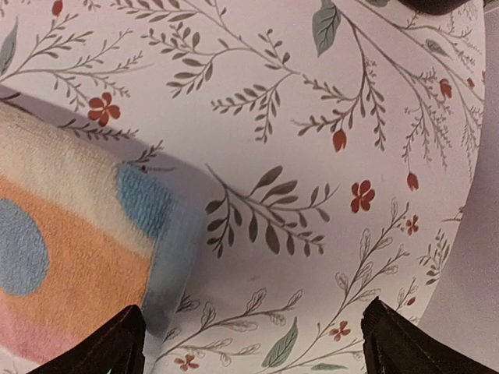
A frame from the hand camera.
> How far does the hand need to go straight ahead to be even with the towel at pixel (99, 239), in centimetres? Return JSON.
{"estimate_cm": 1.4}
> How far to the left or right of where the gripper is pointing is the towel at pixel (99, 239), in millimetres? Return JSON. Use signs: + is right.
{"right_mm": -62}
